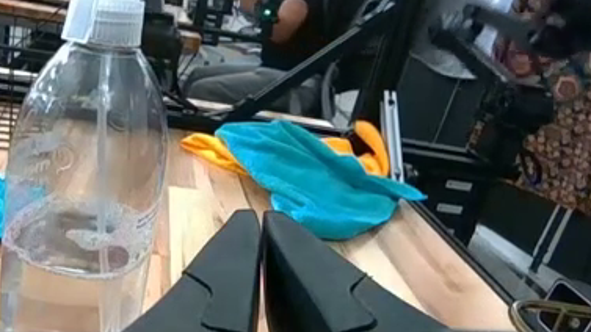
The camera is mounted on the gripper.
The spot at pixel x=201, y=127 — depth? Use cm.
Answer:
It's roughly 77.6 cm from the lens.
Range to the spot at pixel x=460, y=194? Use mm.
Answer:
Somewhere near 932 mm.
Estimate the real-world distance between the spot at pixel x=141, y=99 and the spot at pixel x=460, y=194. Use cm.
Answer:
77.8 cm or so.
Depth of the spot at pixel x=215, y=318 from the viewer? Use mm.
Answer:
Close to 62 mm.
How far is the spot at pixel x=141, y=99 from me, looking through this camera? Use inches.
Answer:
Somewhere near 9.6 in.
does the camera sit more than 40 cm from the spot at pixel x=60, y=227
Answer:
No.
